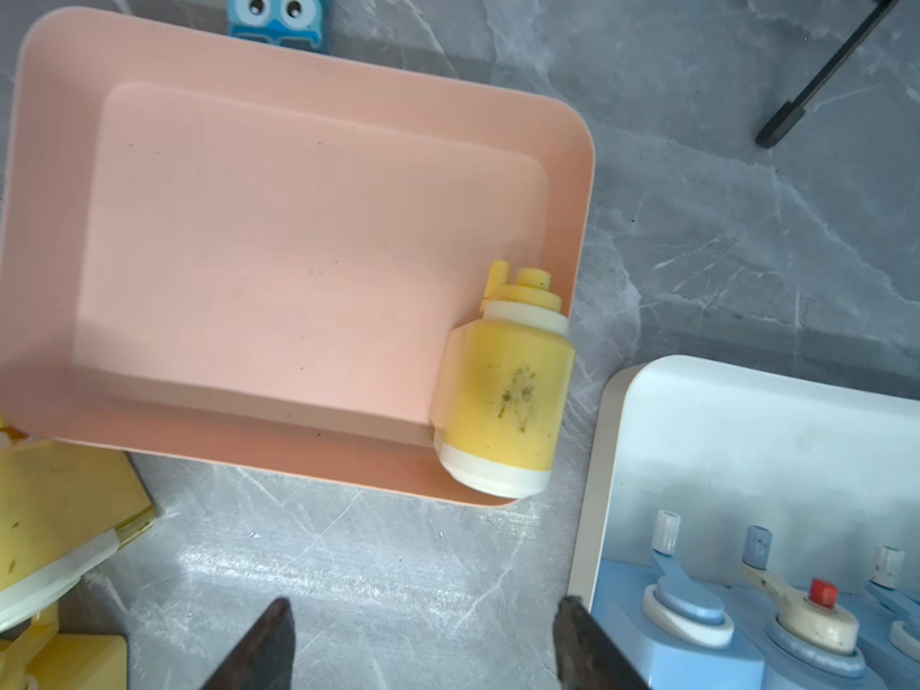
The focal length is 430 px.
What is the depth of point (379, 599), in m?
0.255
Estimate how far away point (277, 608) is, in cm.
9.0
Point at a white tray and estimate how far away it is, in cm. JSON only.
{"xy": [790, 424], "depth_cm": 25.4}
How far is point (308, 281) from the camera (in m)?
0.244
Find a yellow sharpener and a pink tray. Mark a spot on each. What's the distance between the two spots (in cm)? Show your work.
Yellow sharpener: at (507, 381), depth ≈ 16.5 cm
Pink tray: at (288, 79), depth ≈ 21.7 cm
Offset across the image ≈ 17.3 cm
Depth offset = 21.7 − 16.5 = 5.2 cm
Straight-line distance = √(offset across the image² + depth offset²) = √(17.3² + 5.2²) = 18.1 cm
